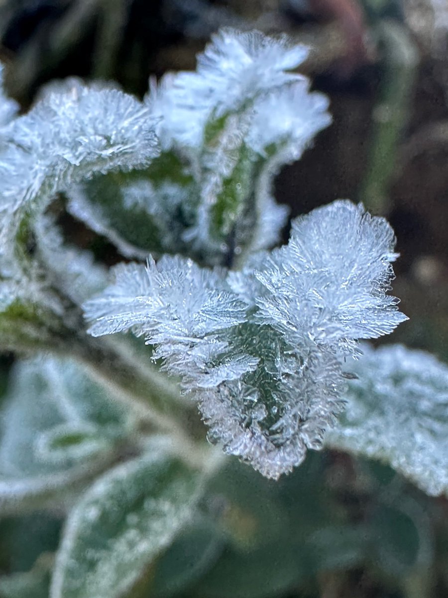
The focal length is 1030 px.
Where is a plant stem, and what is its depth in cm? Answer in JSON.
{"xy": [138, 386], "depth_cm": 9.8}
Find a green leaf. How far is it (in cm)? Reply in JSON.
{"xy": [134, 211], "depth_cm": 9.3}
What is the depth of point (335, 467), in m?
0.124
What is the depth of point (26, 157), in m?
0.080
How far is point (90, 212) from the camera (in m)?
0.092
